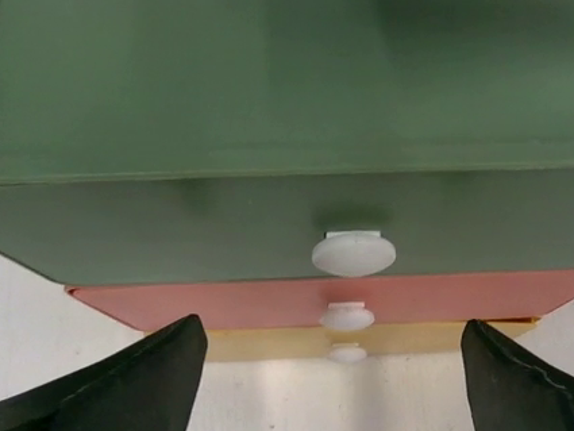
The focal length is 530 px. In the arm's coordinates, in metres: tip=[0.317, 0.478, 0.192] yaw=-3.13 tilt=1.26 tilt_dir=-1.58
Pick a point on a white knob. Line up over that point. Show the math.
White knob: pixel (354, 254)
Where the gripper would land: (328, 406)
Error right in the picture ≈ 0.005 m
Error up in the picture ≈ 0.016 m
Picture right, in the arm's axes = (cos(yaw), sin(yaw)) = (cos(-3.13), sin(-3.13)) = (-1.000, -0.012)
Picture up, in the arm's axes = (-sin(yaw), cos(yaw)) = (0.012, -1.000)
Move = error right × picture right + error up × picture up = 0.005 × (-1.000, -0.012) + 0.016 × (0.012, -1.000) = (-0.005, -0.016) m
New position = tip + move = (0.317, 0.478) + (-0.005, -0.016) = (0.312, 0.462) m
Distance to move = √((-0.005)² + (-0.016)²) = 0.017 m
Lined up before moving (within 0.02 m)? 0.017 < 0.02, so yes
